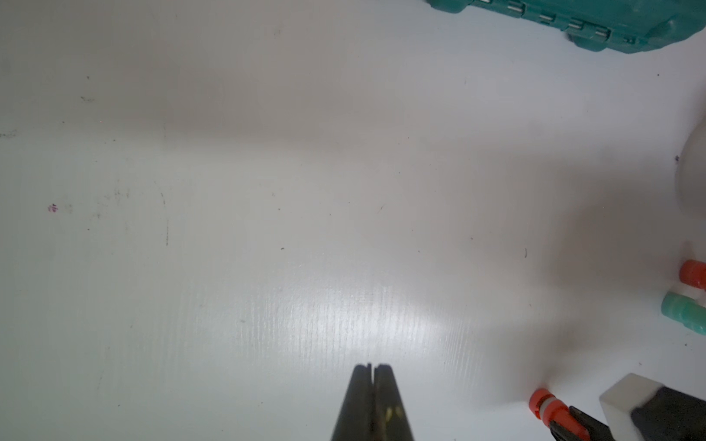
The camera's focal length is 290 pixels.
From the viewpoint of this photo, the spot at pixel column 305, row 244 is 207 mm away.
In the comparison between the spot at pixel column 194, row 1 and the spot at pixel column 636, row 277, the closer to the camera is the spot at pixel column 194, row 1.
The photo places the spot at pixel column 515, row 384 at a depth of 266 mm.
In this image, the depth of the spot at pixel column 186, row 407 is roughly 212 mm.
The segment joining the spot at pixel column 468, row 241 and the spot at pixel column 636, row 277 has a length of 201 mm.
